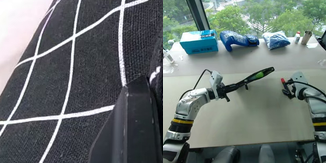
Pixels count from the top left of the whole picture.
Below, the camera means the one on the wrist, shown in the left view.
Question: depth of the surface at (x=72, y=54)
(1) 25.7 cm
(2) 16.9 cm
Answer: (2)

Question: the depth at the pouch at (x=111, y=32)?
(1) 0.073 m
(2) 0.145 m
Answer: (2)

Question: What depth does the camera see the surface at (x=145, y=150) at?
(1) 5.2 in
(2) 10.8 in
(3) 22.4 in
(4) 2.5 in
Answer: (4)

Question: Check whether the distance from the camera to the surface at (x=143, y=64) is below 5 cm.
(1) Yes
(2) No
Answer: (2)

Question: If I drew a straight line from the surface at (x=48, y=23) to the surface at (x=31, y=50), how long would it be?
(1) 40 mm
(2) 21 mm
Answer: (2)

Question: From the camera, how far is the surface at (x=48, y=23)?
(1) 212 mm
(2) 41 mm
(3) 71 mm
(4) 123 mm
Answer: (1)

